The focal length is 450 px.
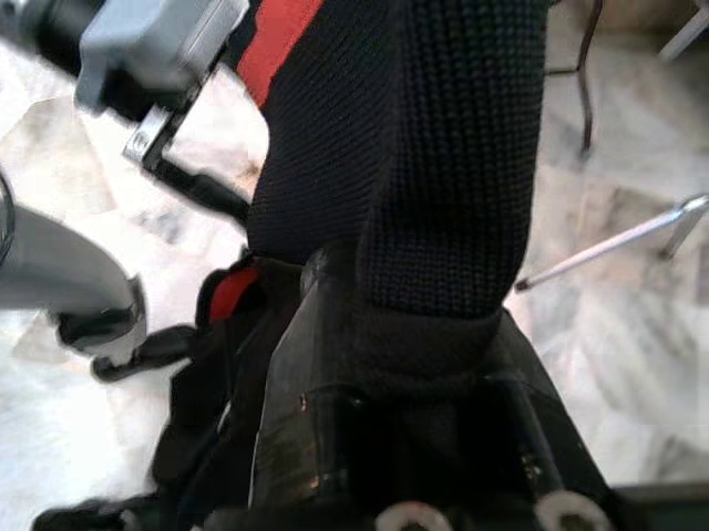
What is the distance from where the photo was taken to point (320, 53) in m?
0.090

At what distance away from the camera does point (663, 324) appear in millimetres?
1041

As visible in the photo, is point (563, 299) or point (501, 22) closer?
point (501, 22)

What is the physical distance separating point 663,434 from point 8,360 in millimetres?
1289

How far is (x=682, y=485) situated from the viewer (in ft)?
0.209

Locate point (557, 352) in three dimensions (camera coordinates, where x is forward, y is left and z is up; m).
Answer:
(0.965, -0.447, -0.196)

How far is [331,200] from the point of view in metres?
0.099

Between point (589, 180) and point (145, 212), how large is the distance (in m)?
1.112

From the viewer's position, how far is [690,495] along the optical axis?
0.063 m

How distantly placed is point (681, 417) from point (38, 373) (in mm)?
1290

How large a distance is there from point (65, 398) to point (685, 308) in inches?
53.09

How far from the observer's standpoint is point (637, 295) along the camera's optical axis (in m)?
1.059

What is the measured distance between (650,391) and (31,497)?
47.26 inches

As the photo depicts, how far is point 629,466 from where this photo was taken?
90.0 cm

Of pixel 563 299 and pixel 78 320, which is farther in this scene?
pixel 563 299

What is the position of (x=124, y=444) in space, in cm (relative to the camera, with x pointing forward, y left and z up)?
(75.6, 39.2, -31.1)

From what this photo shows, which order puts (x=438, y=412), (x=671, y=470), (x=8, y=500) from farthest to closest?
(x=671, y=470)
(x=8, y=500)
(x=438, y=412)

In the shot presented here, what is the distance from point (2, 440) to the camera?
2.389ft

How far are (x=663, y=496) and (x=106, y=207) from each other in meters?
1.086

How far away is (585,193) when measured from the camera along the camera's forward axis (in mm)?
1153

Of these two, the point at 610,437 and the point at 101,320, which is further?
the point at 610,437

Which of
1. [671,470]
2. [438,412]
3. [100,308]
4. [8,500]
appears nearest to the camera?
[438,412]

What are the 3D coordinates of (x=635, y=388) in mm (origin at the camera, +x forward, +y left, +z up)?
(964, -618, -277)
